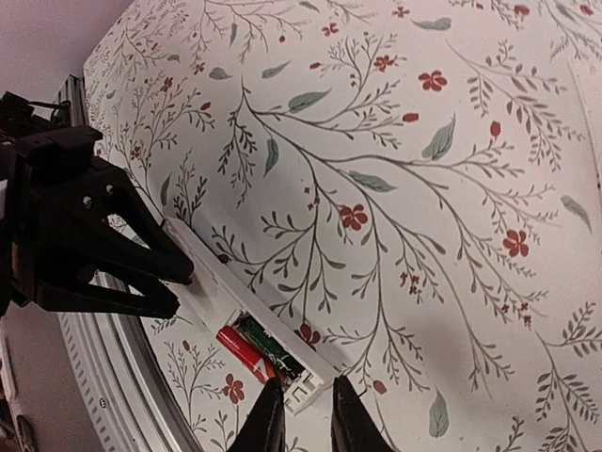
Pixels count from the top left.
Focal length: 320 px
From where the picture was taken, pixel x=492, y=368 is about 13 cm away.
Pixel x=150, y=13 is at a depth of 37 cm.
Between pixel x=134, y=238 and pixel x=530, y=28, the one more in the foreground is pixel x=530, y=28.
Pixel x=421, y=223 lies at roughly 16 cm from the camera.
Measured in 3D, the distance from pixel x=530, y=28 to pixel x=150, y=13 is 47 cm.
The camera depth at pixel x=393, y=347 is 15 cm.
